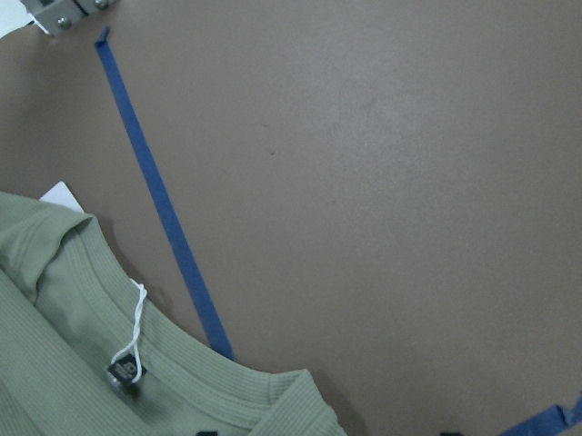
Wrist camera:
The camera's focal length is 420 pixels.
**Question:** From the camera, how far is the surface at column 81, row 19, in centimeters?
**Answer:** The surface at column 81, row 19 sits about 33.0cm away.

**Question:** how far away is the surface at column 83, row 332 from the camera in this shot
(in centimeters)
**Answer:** Looks like 23.7cm.

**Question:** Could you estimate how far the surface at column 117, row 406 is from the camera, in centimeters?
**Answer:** About 21.7cm.

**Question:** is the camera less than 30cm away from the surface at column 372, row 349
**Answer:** yes

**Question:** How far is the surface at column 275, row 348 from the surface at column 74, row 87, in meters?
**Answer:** That's roughly 0.242m.

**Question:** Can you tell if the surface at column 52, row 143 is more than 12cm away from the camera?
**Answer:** yes

